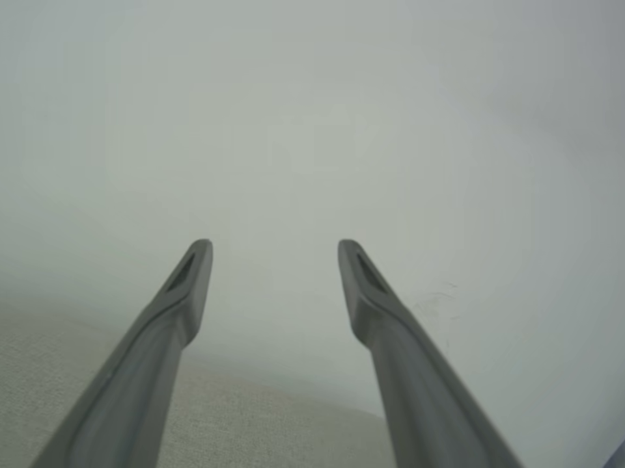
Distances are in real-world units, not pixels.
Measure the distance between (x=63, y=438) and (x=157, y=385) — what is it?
0.71 inches

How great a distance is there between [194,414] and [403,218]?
0.427 m

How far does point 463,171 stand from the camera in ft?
1.807

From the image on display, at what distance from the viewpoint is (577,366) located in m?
0.662

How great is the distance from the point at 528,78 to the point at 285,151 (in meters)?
0.394

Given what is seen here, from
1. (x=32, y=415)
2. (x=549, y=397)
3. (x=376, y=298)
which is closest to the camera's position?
(x=376, y=298)

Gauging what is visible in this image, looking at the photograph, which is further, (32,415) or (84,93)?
(84,93)

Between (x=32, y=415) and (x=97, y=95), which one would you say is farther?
(x=97, y=95)

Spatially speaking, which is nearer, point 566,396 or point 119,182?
point 119,182

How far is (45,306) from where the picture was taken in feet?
1.836

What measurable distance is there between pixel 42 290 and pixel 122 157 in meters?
0.322

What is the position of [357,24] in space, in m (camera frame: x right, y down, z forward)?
(0.067, -0.318, 0.485)

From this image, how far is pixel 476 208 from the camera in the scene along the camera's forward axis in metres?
0.567

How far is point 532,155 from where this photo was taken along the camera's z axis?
0.553 m

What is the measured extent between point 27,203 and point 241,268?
414mm

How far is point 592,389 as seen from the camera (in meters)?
0.680

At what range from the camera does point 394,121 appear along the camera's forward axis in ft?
1.715

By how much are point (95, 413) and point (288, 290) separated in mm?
535

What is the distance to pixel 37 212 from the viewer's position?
0.516m

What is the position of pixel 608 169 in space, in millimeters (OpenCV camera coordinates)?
(488, -107, 568)

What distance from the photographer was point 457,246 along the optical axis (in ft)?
1.909

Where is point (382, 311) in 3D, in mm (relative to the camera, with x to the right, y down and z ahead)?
(17, 19, 81)

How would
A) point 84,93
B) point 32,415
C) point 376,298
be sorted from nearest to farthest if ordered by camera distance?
point 376,298 → point 32,415 → point 84,93
